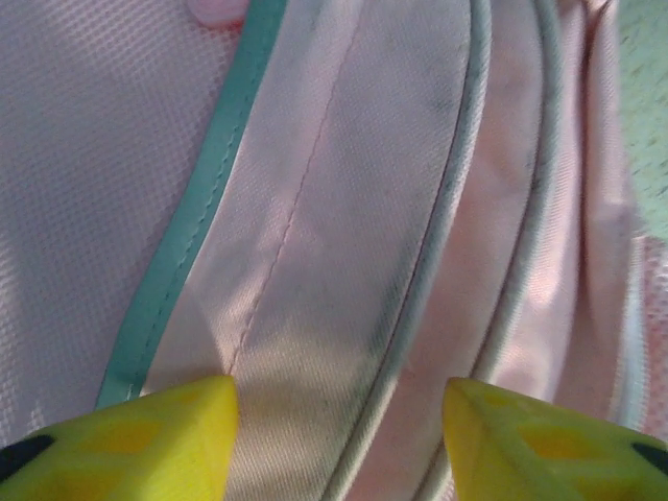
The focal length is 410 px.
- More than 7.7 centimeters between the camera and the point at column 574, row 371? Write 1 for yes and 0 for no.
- 1
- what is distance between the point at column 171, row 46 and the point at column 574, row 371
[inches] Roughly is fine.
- 5 inches
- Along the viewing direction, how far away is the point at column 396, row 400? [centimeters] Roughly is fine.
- 10 centimeters
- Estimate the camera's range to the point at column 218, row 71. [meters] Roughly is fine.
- 0.09 meters
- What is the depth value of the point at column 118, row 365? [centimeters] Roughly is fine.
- 9 centimeters
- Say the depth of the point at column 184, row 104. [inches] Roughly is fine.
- 4 inches
